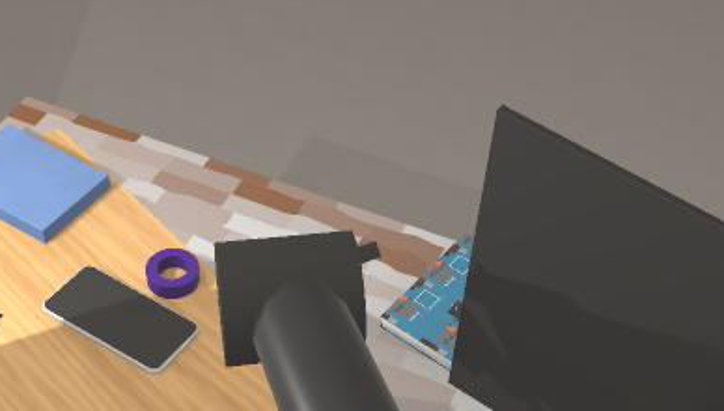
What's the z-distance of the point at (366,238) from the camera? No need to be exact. 1.3 m.
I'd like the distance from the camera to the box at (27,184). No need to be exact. I'd estimate 1.3 m.
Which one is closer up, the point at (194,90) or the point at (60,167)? It looks like the point at (60,167) is nearer.
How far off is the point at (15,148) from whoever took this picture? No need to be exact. Looks like 1.3 m.
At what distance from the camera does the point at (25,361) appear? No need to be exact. Depth: 1.2 m.
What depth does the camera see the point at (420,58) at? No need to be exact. Close to 2.6 m.
